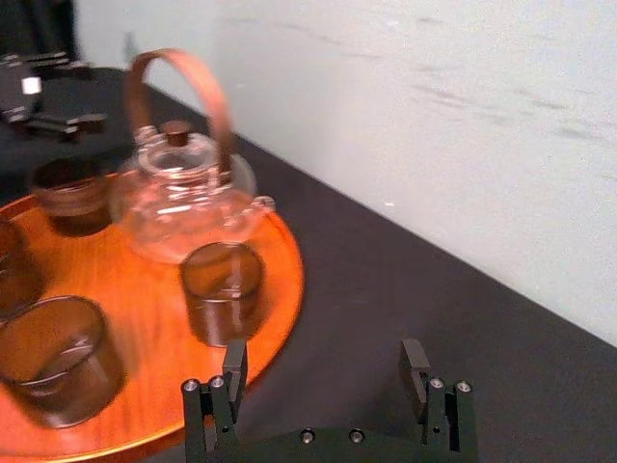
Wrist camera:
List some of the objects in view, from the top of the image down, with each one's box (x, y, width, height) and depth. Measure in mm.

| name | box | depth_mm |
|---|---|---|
| glass teapot | [110, 49, 164, 214] | 339 |
| brown glass cup | [30, 159, 81, 77] | 360 |
| round orange wooden tray | [0, 197, 304, 264] | 340 |
| brown glass cup | [180, 243, 83, 103] | 345 |
| brown glass cup | [0, 296, 124, 132] | 284 |

